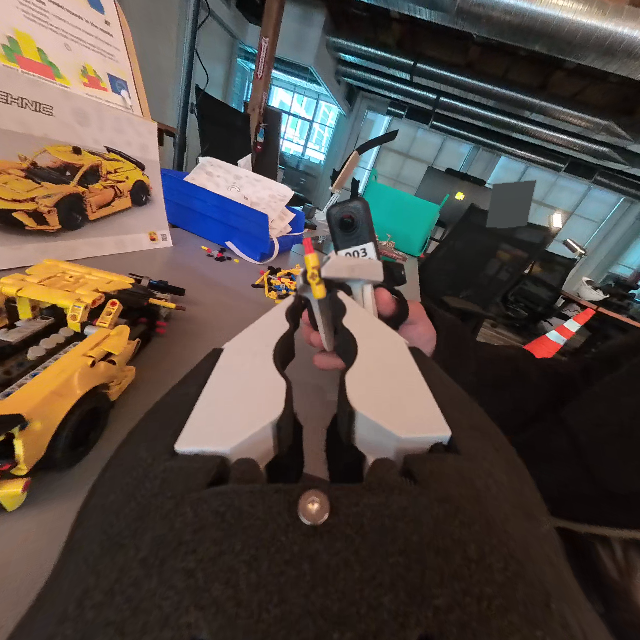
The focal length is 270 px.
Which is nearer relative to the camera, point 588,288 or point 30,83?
point 30,83

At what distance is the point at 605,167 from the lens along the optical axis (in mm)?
4860

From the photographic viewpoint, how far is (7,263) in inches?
11.66

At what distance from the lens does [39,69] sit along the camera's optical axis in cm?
32.2

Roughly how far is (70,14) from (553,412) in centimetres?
76.7

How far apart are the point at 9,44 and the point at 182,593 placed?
0.539m

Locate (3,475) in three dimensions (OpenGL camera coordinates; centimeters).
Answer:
(-15.1, -7.4, -12.9)

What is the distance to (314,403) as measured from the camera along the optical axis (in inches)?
10.84

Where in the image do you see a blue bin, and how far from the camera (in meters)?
(221, 218), 0.556 meters

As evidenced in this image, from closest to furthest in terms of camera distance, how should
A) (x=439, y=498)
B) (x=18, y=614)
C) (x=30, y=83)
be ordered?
(x=439, y=498) → (x=18, y=614) → (x=30, y=83)

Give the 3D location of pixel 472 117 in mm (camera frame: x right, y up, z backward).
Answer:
(2679, 3571, -4727)

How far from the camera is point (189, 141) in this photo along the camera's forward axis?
4119 millimetres

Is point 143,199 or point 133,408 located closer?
point 133,408

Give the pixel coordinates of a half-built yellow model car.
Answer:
[59, 343]

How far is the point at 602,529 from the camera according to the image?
231 millimetres

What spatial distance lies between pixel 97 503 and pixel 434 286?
1374mm

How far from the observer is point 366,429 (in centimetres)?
6.9

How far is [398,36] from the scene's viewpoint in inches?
160.19

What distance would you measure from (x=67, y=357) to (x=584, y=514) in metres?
0.426
